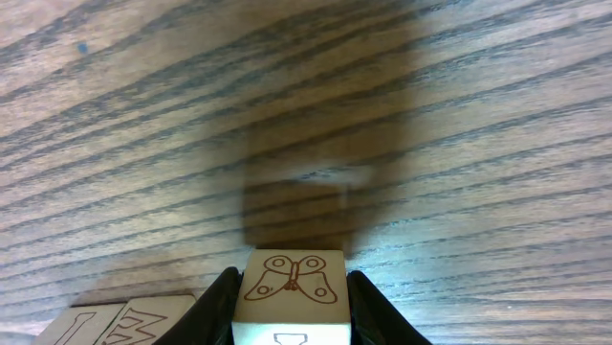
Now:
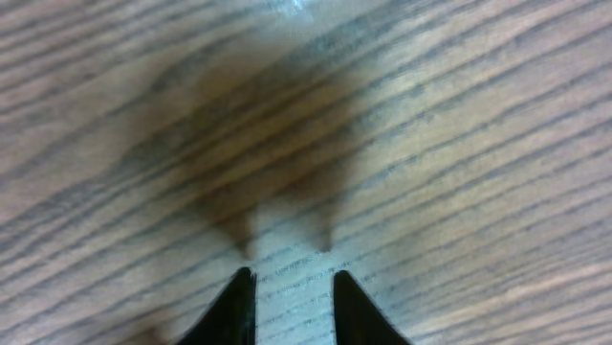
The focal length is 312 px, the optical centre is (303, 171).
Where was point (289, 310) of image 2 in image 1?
[490, 231]
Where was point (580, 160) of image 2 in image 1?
out of view
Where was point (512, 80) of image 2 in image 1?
out of view
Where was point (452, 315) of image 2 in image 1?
out of view
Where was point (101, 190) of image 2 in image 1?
[335, 26]
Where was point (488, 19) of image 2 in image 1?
out of view
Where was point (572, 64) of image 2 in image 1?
out of view
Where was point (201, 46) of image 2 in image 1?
out of view
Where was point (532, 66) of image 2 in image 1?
out of view
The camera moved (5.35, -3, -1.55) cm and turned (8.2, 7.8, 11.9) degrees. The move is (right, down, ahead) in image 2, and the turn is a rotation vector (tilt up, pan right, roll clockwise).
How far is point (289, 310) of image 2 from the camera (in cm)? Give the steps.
Match in image 1: (490, 231)
Lens distortion: small
Without the rotation = (490, 231) rotated by (-8.2, -7.8, -11.9) degrees = (453, 238)
Parallax in x = 453 - 289 = 164 px
Pixels from centre = 453 - 303 = 150 px
Depth = (focal length × move right - pixels from centre × move ahead) / parallax = (312 × 5.35 - 150 × (-1.55)) / 164 = (1669.2 - (-232.5)) / 164 = 1901.7 / 164 = 11.6 cm
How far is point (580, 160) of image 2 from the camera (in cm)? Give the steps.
Match in image 1: out of view, so can't triangulate
Estimated depth ≈ 10.7 cm
